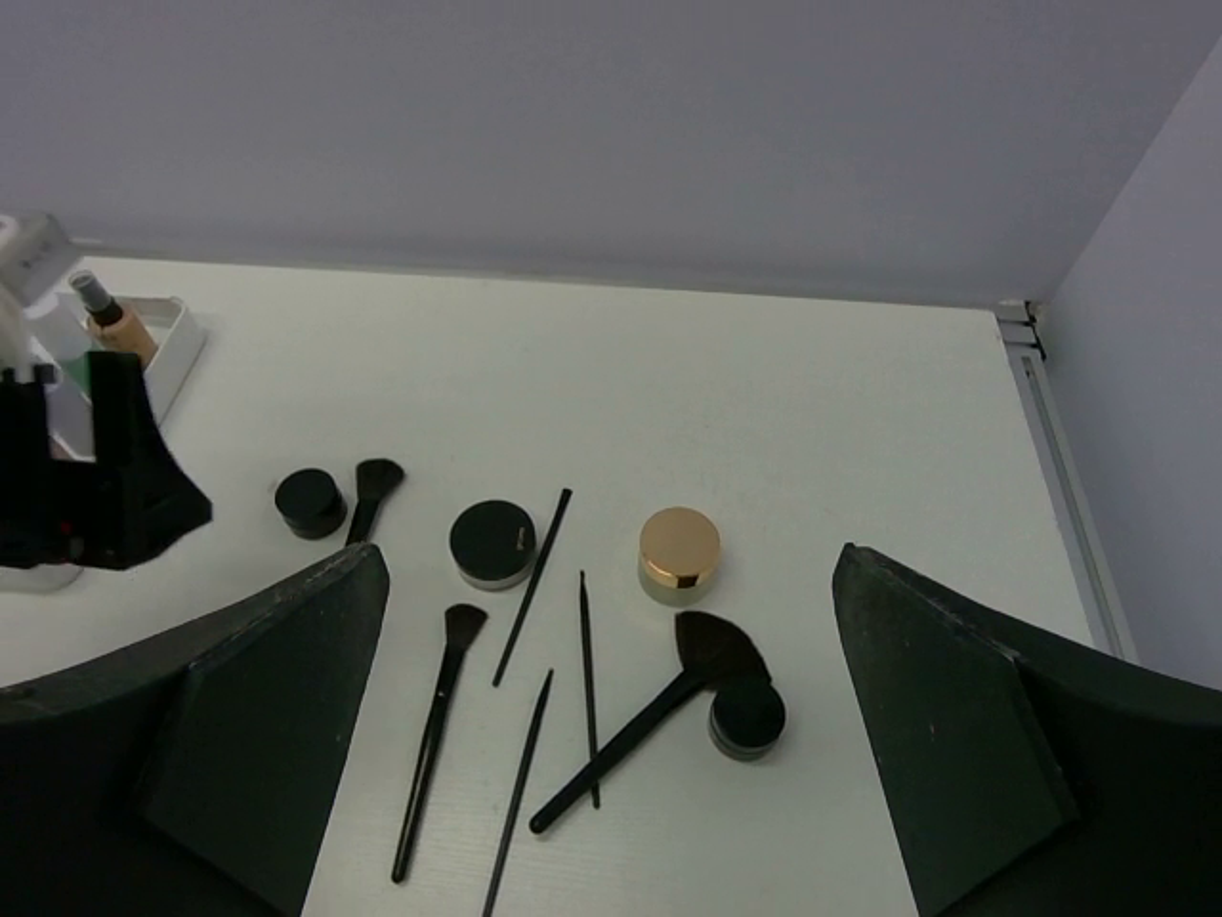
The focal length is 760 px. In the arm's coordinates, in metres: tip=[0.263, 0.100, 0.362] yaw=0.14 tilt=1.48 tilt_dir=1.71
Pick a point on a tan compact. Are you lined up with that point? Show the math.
Tan compact: at (680, 543)
Going straight down, the gripper lands at: (609, 849)
Gap right in the image ≈ 0.049 m
Gap up in the image ≈ 0.181 m
Image right, in the arm's axes = (cos(yaw), sin(yaw)) = (cos(0.14), sin(0.14)) = (0.990, 0.140)
Image up, in the arm's axes = (-sin(yaw), cos(yaw)) = (-0.140, 0.990)
Move = gap right * image right + gap up * image up = 0.049 * (0.990, 0.140) + 0.181 * (-0.140, 0.990) = (0.023, 0.186) m
New position = tip + move = (0.263, 0.100) + (0.023, 0.186) = (0.286, 0.286) m
Length of the move = sqrt(0.023^2 + 0.186^2) = 0.187 m
Lined up (within 0.02 m)? 0.187 >= 0.02, so no
